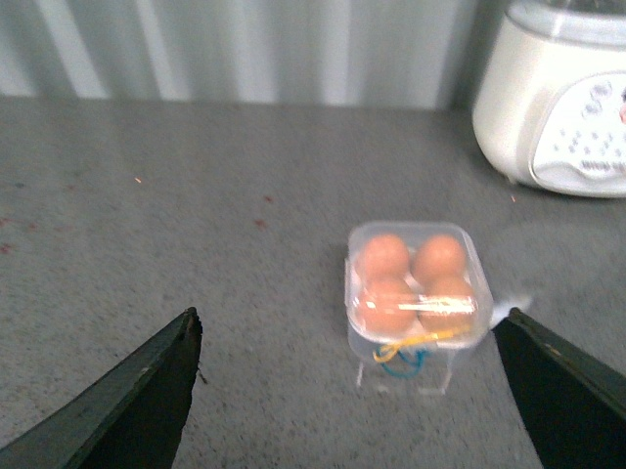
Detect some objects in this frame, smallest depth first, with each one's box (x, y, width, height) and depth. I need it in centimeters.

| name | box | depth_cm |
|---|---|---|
| brown egg | [358, 277, 58, 58] | 26.2 |
| clear plastic egg container | [345, 222, 148, 172] | 26.9 |
| brown egg | [419, 276, 55, 56] | 27.1 |
| brown egg | [412, 234, 54, 52] | 29.5 |
| brown egg | [355, 234, 55, 47] | 29.5 |
| white rice cooker | [472, 0, 154, 197] | 38.6 |

